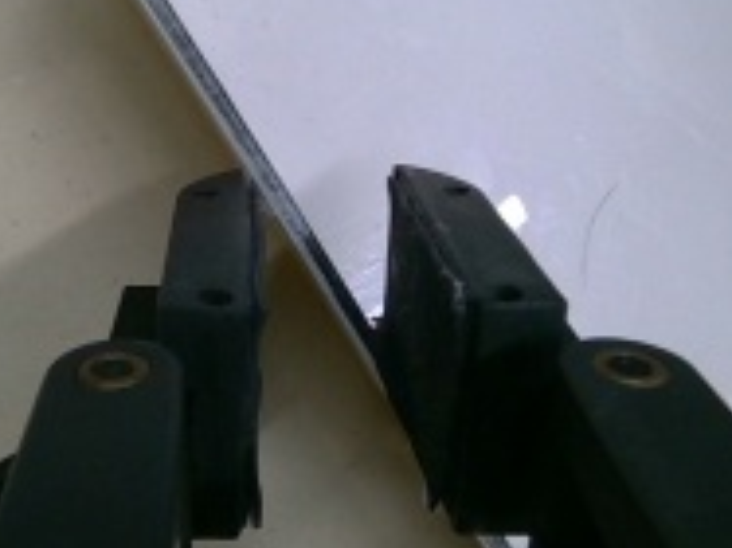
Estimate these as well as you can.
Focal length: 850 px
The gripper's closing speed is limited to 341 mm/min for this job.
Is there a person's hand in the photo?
No, there isn't.
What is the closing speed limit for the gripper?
The gripper's closing speed limit is 341 mm/min.
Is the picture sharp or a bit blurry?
A bit blurry.
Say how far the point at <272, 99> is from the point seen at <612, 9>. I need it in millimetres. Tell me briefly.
About 75mm.
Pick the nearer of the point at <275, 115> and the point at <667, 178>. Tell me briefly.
the point at <275, 115>
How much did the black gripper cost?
I can't tell what the gripper cost from a photo.
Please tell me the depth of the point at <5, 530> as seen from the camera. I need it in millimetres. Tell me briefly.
Roughly 54mm.
